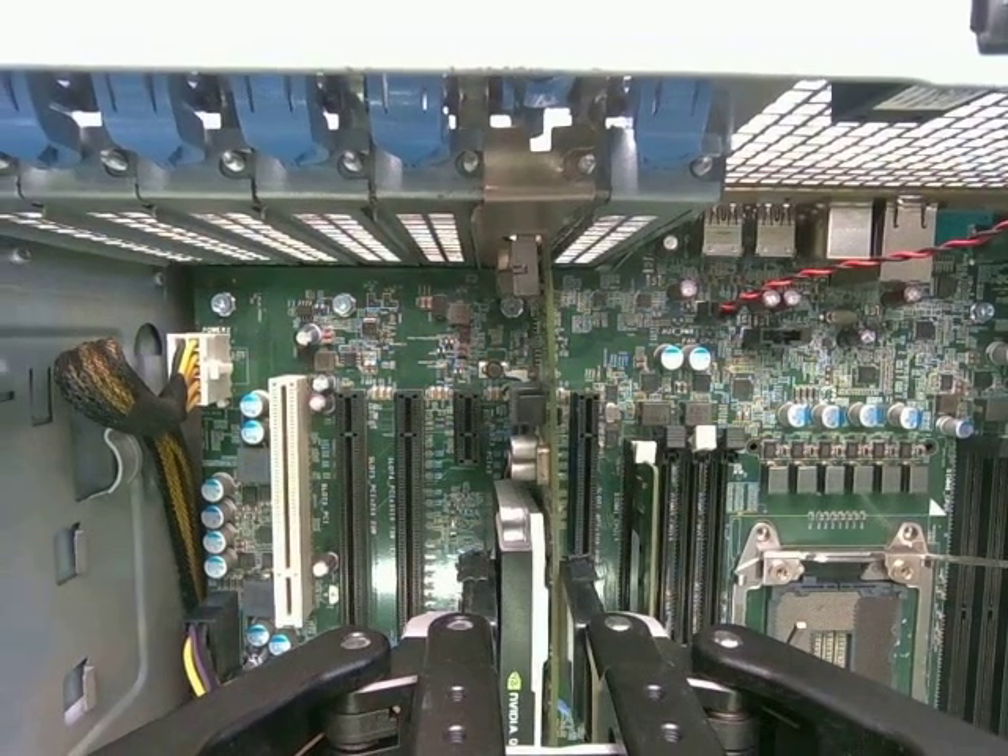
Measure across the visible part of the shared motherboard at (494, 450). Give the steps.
Physical size ≈ 27.4 cm
Edge pixels: (204, 434), (954, 476)
Apparent size = √((954 - 204)² + (476 - 434)²) = 751 px
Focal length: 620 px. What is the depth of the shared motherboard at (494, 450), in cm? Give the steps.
Distance from the camera = focal length · physical size / apparent size = 620 · 27.4 / 751 = 22.6 cm
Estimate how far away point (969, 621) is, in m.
0.231
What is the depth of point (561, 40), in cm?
6.6
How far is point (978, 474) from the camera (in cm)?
22.6
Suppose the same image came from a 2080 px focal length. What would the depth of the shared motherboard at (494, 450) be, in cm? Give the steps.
Distance from the camera = focal length · physical size / apparent size = 2080 · 27.4 / 751 = 75.9 cm
